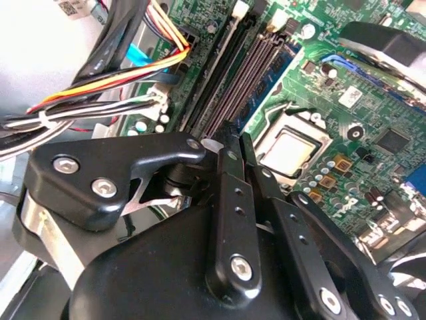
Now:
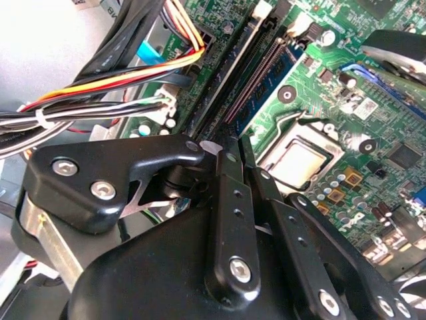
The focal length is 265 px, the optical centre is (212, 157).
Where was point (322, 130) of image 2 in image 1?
[309, 119]
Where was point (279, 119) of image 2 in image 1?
[267, 110]
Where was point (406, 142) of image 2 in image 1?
[393, 127]
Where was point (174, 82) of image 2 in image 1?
[162, 80]
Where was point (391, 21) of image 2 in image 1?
[368, 12]
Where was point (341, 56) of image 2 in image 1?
[322, 47]
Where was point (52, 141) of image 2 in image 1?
[56, 140]
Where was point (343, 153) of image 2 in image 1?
[332, 140]
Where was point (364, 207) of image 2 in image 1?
[356, 192]
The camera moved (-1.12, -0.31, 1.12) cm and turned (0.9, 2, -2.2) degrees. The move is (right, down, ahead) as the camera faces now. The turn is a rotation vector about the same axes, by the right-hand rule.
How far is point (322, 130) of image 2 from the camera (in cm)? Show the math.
In image 1: (309, 119)
Lens distortion: small
Without the rotation = (309, 119) rotated by (-0.9, -2, 2.2) degrees = (300, 127)
Disparity in x = 300 − 322 = -22 px
Pixels from centre = 300 − 212 = 88 px
Depth = (focal length × move right − pixels from centre × move ahead) / disparity = (265 × (-1.12) − 88 × 1.12) / (-22) = (-296.8 − 98.56) / (-22) = -395.36 / (-22) = 18.0 cm
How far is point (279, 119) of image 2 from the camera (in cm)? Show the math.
In image 1: (267, 110)
Lens distortion: small
Without the rotation = (267, 110) rotated by (-0.9, -2, 2.2) degrees = (259, 117)
Disparity in x = 259 − 279 = -20 px
Pixels from centre = 259 − 212 = 47 px
Depth = (focal length × move right − pixels from centre × move ahead) / disparity = (265 × (-1.12) − 47 × 1.12) / (-20) = (-296.8 − 52.64) / (-20) = -349.44 / (-20) = 17.5 cm
